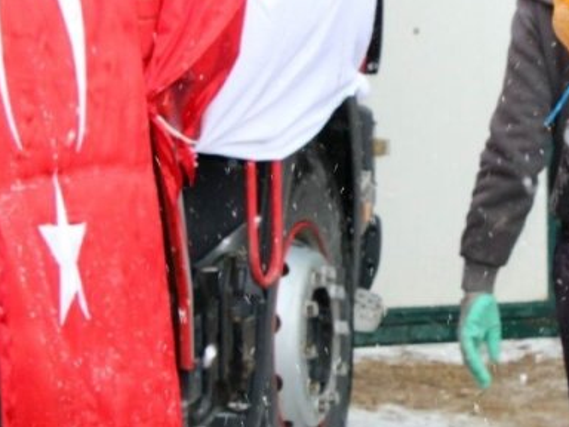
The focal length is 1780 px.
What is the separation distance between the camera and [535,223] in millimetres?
7671

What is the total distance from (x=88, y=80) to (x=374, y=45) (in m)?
2.39

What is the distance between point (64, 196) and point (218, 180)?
1.26 metres

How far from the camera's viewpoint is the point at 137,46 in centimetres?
312

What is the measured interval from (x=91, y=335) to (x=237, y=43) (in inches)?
38.9

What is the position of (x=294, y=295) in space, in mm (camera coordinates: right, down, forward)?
(26, 211, 4617)

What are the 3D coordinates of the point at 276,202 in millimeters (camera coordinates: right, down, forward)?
(-18, -27, 4289)

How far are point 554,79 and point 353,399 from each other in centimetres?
324

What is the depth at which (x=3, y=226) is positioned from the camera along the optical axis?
2736 millimetres

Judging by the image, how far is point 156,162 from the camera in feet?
11.7

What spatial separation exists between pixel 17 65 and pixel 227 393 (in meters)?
1.53

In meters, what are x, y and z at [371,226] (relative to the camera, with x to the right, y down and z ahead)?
(0.28, 0.04, 5.80)

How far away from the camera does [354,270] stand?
5.41 m

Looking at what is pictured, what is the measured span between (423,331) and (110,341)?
16.0 feet

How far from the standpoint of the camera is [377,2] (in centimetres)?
499

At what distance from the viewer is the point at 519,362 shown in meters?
7.55

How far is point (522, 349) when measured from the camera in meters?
7.75

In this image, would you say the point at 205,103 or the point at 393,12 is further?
the point at 393,12

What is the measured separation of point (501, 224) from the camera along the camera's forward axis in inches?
161
